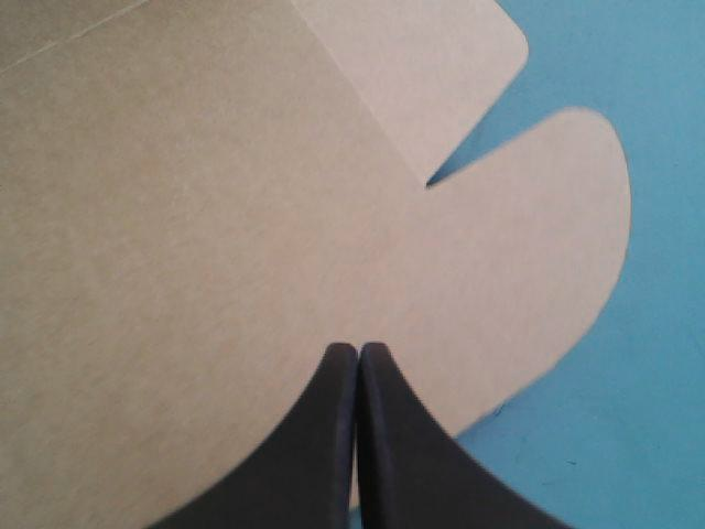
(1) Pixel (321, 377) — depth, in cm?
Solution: 10.0
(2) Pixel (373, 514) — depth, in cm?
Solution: 7.5
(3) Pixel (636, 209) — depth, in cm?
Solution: 34.8
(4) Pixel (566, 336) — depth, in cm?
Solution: 30.1
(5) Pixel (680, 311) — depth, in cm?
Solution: 31.8
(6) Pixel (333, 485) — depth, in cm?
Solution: 6.8
